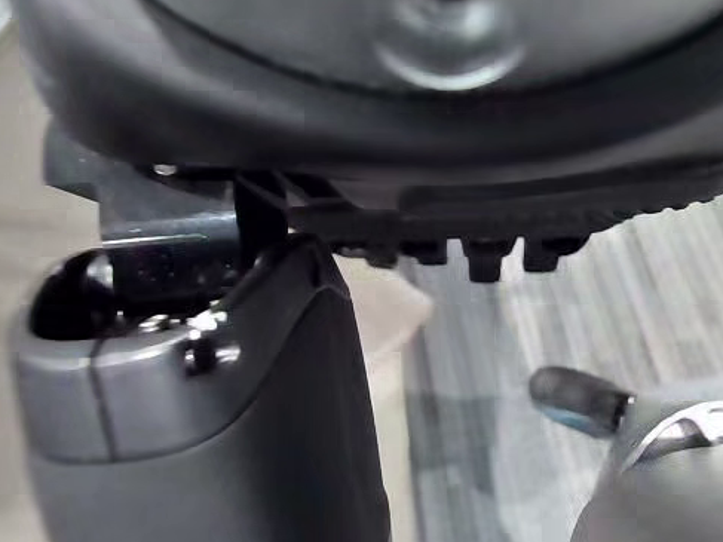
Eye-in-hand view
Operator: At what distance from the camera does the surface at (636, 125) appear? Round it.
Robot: about 2 inches
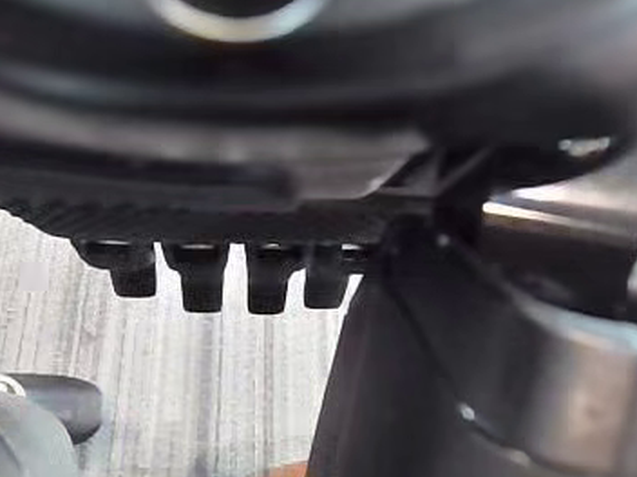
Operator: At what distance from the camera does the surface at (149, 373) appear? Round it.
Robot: about 22 inches
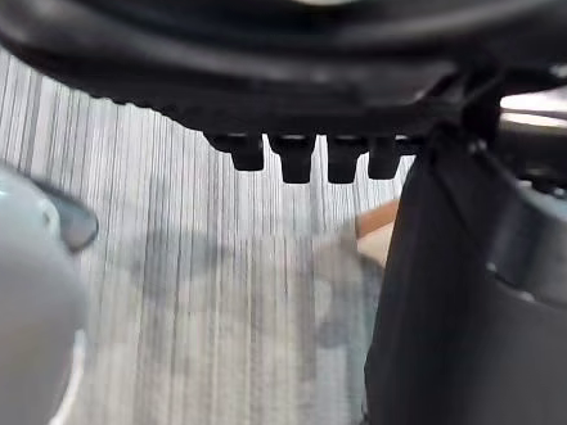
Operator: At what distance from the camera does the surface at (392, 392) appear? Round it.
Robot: about 3 inches
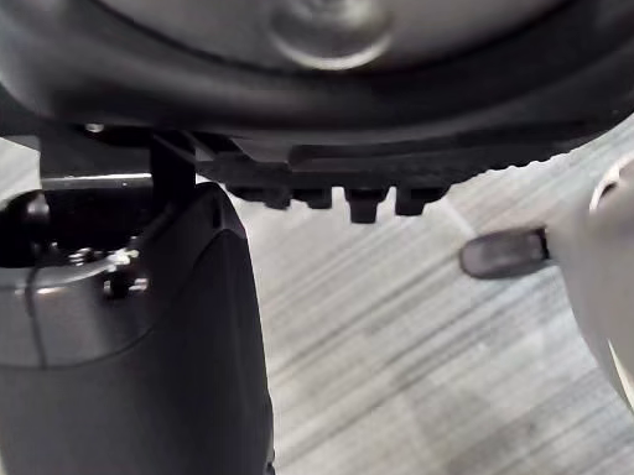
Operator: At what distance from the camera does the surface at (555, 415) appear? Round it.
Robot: about 21 inches
